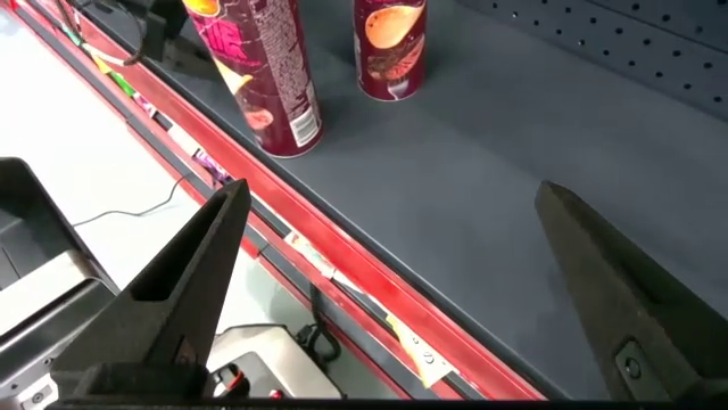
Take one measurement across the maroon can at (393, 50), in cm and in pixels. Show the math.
Physical size ≈ 5.8 cm
Endpoints: (355, 50), (423, 50)
Size in the image = 423 - 355 = 68 px
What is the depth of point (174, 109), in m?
0.406
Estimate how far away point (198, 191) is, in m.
1.293
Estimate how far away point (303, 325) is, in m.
1.138
